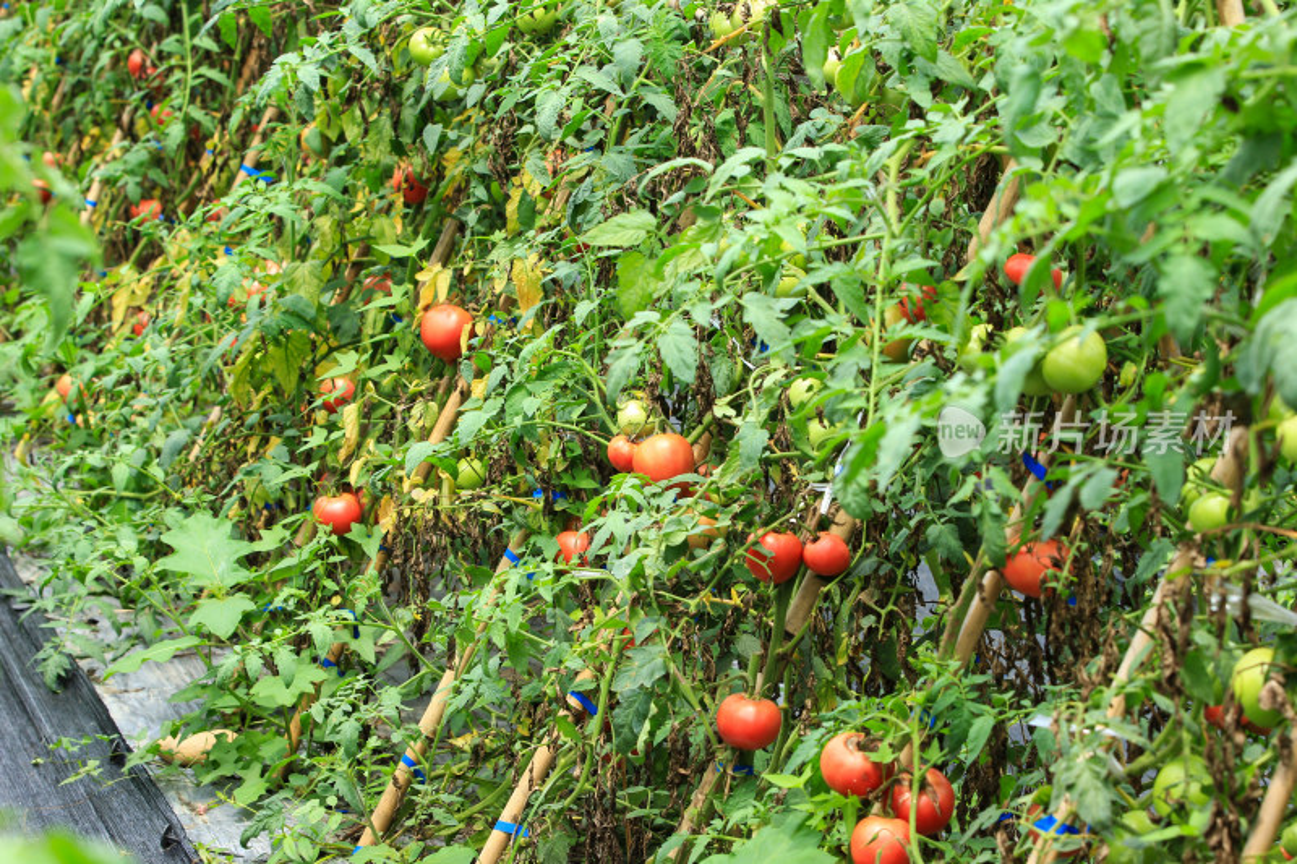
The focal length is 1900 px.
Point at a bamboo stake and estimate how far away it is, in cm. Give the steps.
Position in the image: (432, 715)
Edges: (367, 845), (526, 530)
Span in pixels = √((526 − 367)² + (845 − 530)²) = 353 px
True span ≈ 42.0 cm
Depth = focal length × true span / span in pixels = 1900 × 42.0 / 353 = 226.1 cm
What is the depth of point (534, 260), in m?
2.233
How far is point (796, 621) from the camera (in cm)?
192.0
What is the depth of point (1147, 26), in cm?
143.7
